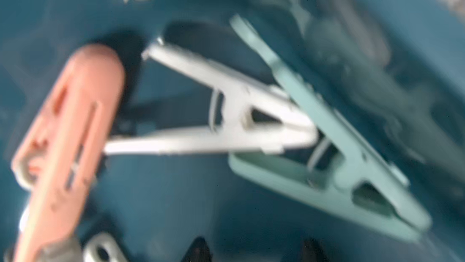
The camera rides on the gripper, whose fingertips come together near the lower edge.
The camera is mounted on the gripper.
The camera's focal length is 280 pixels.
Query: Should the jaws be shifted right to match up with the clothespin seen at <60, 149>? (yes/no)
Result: No
